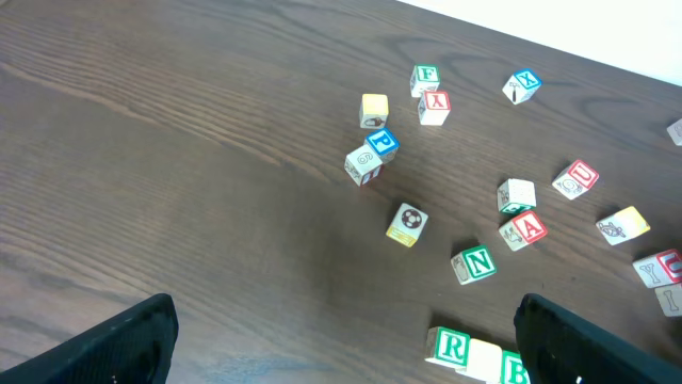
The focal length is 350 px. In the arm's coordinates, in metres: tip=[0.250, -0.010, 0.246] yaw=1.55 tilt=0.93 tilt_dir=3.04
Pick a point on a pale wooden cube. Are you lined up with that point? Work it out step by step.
Pale wooden cube: pixel (623, 225)
Where the gripper would land if lowered vertically: (310, 351)
Gap right in the image ≈ 0.336 m
Gap up in the image ≈ 0.128 m
Image right, in the arm's axes = (cos(yaw), sin(yaw)) = (cos(1.55), sin(1.55)) = (0.021, 1.000)
Image up, in the arm's axes = (-sin(yaw), cos(yaw)) = (-1.000, 0.021)
Move = gap right × image right + gap up × image up = 0.336 × (0.021, 1.000) + 0.128 × (-1.000, 0.021) = (-0.121, 0.339) m
Goal = tip + move = (0.250, -0.010) + (-0.121, 0.339) = (0.129, 0.329) m
Length of the move = √((-0.121)² + 0.339²) = 0.360 m
Lined up (within 0.02 m)? 0.360 ≥ 0.02, so no
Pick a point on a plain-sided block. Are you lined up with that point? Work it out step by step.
Plain-sided block: pixel (515, 191)
Where the gripper would land if lowered vertically: (310, 351)
Gap right in the image ≈ 0.217 m
Gap up in the image ≈ 0.163 m
Image right, in the arm's axes = (cos(yaw), sin(yaw)) = (cos(1.55), sin(1.55)) = (0.021, 1.000)
Image up, in the arm's axes = (-sin(yaw), cos(yaw)) = (-1.000, 0.021)
Move = gap right × image right + gap up × image up = 0.217 × (0.021, 1.000) + 0.163 × (-1.000, 0.021) = (-0.158, 0.220) m
Goal = tip + move = (0.250, -0.010) + (-0.158, 0.220) = (0.092, 0.210) m
Length of the move = √((-0.158)² + 0.220²) = 0.271 m
Lined up (within 0.02 m)? 0.271 ≥ 0.02, so no
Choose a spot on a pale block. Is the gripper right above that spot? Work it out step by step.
Pale block: pixel (659, 267)
Where the gripper would land if lowered vertically: (310, 351)
Gap right in the image ≈ 0.363 m
Gap up in the image ≈ 0.084 m
Image right, in the arm's axes = (cos(yaw), sin(yaw)) = (cos(1.55), sin(1.55)) = (0.021, 1.000)
Image up, in the arm's axes = (-sin(yaw), cos(yaw)) = (-1.000, 0.021)
Move = gap right × image right + gap up × image up = 0.363 × (0.021, 1.000) + 0.084 × (-1.000, 0.021) = (-0.076, 0.365) m
Goal = tip + move = (0.250, -0.010) + (-0.076, 0.365) = (0.174, 0.355) m
Length of the move = √((-0.076)² + 0.365²) = 0.373 m
Lined up (within 0.02 m)? 0.373 ≥ 0.02, so no
